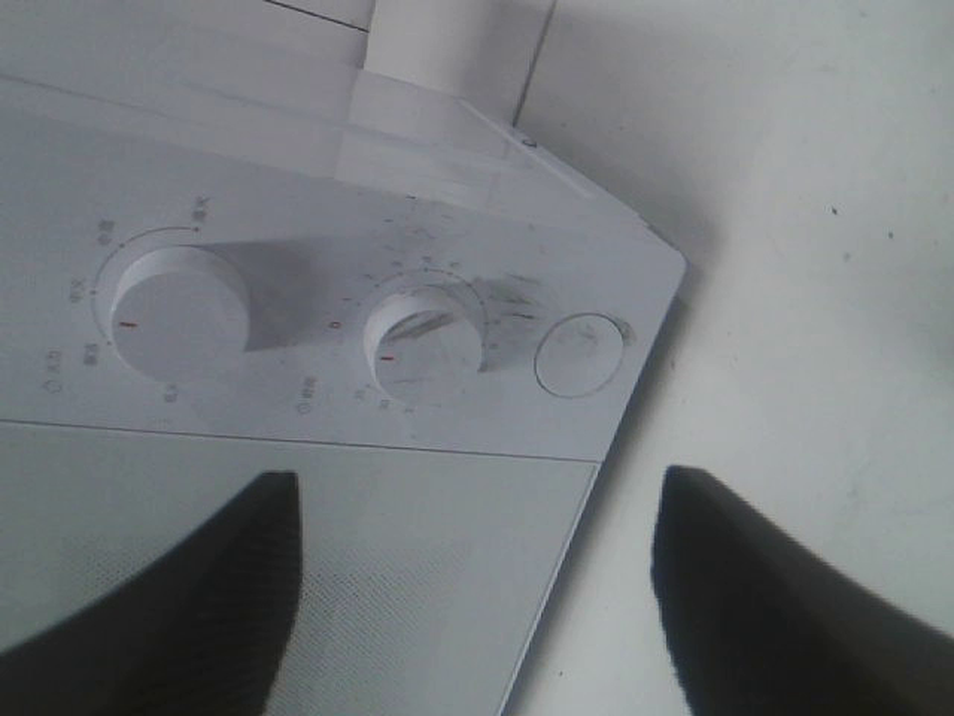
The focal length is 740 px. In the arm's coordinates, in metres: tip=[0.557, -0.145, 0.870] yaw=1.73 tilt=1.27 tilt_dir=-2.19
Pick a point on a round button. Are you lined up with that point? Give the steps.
Round button: pixel (582, 357)
Where the gripper would land if lowered straight down: right of the image
Gap right in the image ≈ -0.107 m
Gap up in the image ≈ 0.075 m
Image right, in the arm's axes = (cos(yaw), sin(yaw)) = (cos(1.73), sin(1.73)) = (-0.159, 0.987)
Image up, in the arm's axes = (-sin(yaw), cos(yaw)) = (-0.987, -0.159)
Move = gap right × image right + gap up × image up = -0.107 × (-0.159, 0.987) + 0.075 × (-0.987, -0.159) = (-0.057, -0.118) m
Target = tip + move = (0.557, -0.145) + (-0.057, -0.118) = (0.500, -0.263) m
Distance to move = √((-0.057)² + (-0.118)²) = 0.131 m
Lined up (within 0.02 m)? 0.131 ≥ 0.02, so no
